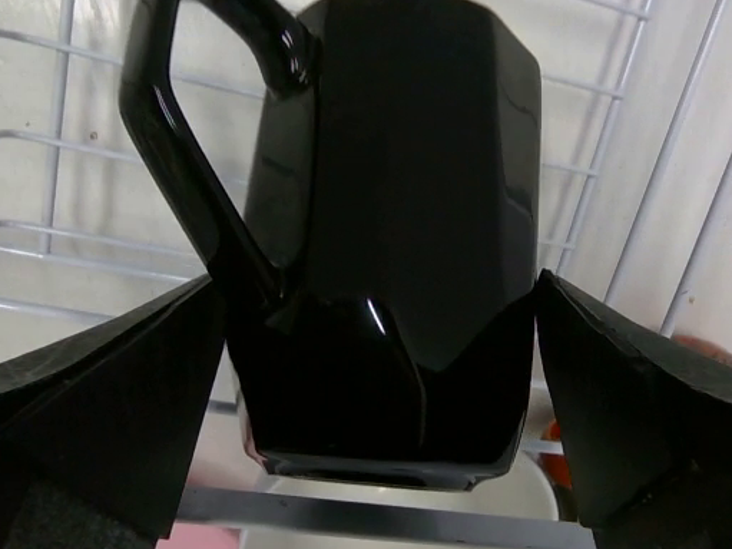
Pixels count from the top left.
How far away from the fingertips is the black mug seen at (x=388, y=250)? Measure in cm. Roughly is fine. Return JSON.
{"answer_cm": 3}
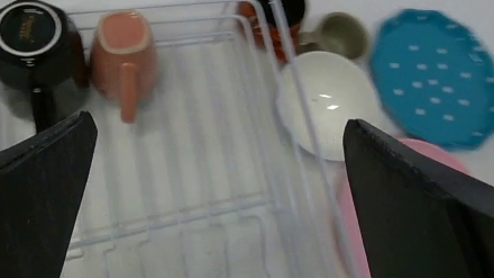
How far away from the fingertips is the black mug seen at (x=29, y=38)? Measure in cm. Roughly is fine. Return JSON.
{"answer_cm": 24}
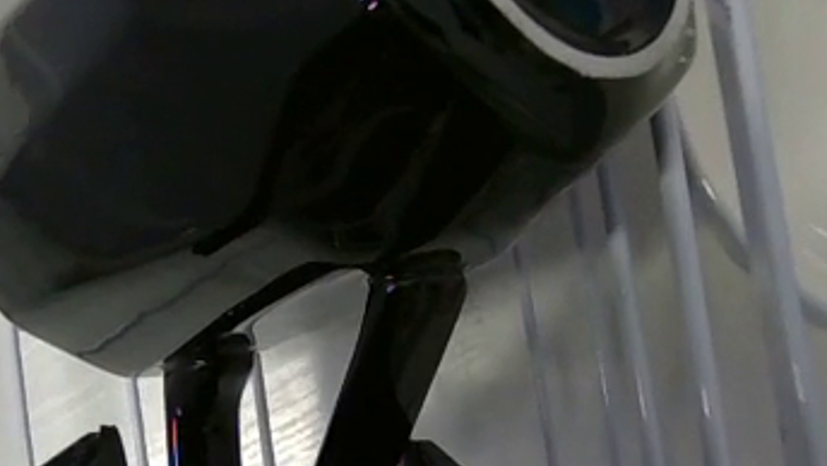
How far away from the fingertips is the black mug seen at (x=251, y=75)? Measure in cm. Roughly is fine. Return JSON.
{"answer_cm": 7}
